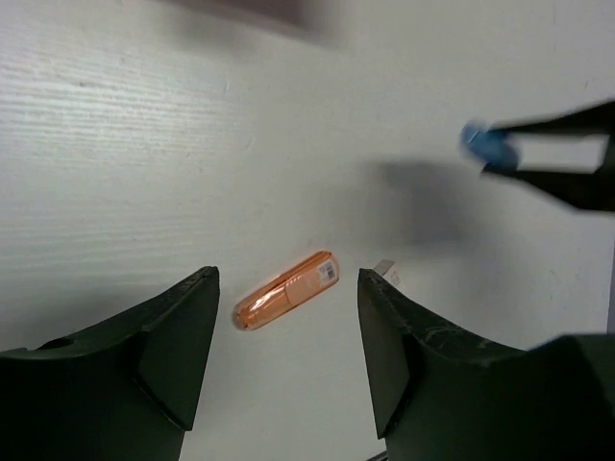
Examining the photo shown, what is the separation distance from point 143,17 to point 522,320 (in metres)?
0.517

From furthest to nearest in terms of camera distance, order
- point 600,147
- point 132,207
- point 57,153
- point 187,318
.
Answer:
point 600,147
point 132,207
point 57,153
point 187,318

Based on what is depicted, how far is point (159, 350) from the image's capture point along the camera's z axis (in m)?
0.089

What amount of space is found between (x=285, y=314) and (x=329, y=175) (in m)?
0.110

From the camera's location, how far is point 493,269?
1.421 ft

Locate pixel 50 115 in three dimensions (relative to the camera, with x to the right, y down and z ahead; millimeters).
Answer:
(-127, -60, 190)

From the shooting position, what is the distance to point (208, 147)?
23.6 centimetres

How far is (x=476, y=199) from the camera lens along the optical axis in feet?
1.319

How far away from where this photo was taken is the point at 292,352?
28.5cm

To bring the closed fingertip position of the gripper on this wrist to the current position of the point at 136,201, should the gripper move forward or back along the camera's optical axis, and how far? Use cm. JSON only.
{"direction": "forward", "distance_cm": 6.7}

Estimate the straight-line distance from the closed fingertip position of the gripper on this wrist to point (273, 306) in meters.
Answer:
0.116

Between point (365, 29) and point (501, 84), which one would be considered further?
point (501, 84)

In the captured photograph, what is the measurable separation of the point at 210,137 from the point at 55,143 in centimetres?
8.4

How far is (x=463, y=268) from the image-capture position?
1.310ft

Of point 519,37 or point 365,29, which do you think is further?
point 519,37

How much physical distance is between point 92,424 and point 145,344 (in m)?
0.019

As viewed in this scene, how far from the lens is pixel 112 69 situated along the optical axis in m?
0.204

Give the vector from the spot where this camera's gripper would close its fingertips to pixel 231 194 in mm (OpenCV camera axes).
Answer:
(-40, -43, 98)

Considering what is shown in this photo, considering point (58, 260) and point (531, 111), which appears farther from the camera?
point (531, 111)

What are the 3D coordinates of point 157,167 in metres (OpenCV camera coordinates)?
(-0.084, -0.039, 0.221)

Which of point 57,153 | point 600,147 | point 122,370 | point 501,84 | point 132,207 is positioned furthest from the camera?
point 600,147

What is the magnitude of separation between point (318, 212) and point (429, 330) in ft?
0.683

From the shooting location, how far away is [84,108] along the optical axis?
0.198 meters

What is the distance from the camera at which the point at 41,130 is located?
0.188 metres

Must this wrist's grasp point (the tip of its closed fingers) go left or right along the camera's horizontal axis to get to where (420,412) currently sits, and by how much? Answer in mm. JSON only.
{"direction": "right", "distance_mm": 28}

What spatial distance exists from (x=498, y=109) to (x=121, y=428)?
459 millimetres

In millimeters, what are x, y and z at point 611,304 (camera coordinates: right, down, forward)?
(568, 129, 681)
